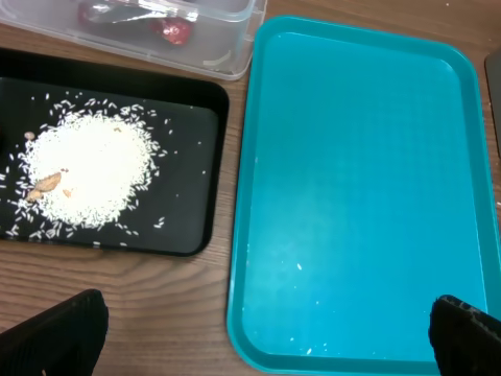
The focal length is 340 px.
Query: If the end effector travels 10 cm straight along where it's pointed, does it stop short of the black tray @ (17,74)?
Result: yes
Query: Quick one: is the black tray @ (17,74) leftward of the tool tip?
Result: yes
